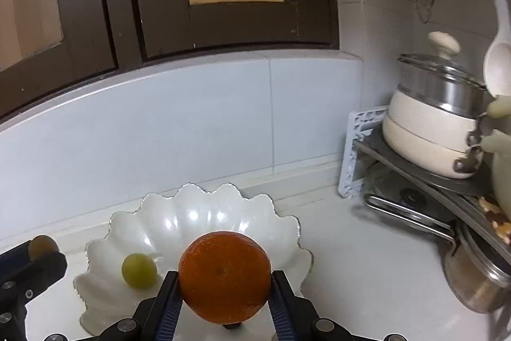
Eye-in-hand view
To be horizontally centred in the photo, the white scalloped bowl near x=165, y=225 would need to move right.
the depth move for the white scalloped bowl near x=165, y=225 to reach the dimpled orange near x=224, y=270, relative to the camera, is closer
